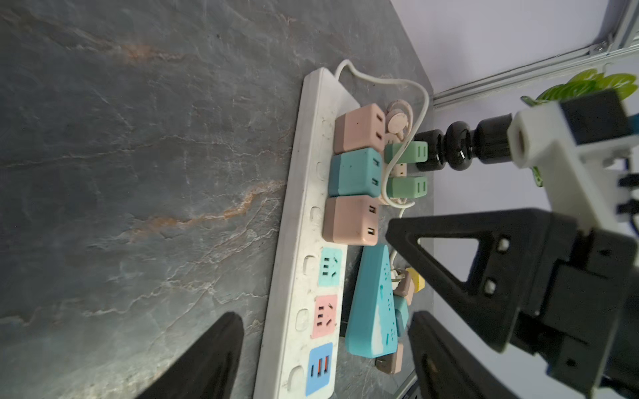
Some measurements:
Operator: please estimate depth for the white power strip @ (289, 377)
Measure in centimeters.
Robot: 17.5
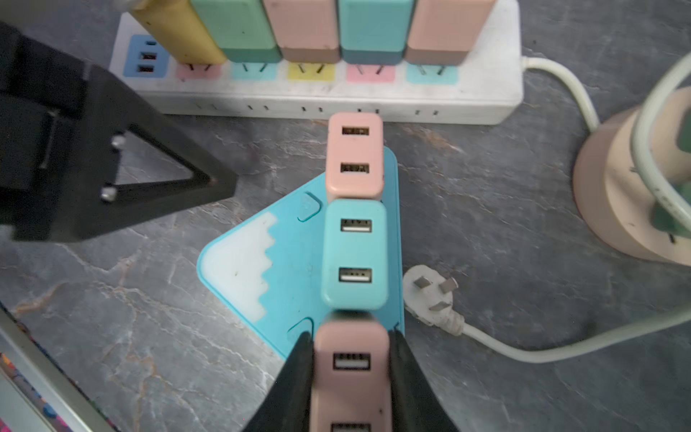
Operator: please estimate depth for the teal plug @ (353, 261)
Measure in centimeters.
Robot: 9.3
